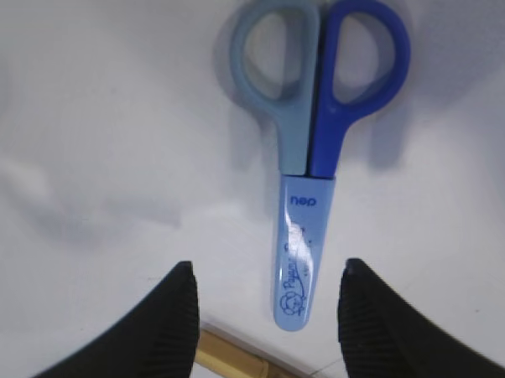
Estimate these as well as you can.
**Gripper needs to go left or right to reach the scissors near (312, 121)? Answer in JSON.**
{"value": "right"}

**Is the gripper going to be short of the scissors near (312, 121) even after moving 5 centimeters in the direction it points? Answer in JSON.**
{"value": false}

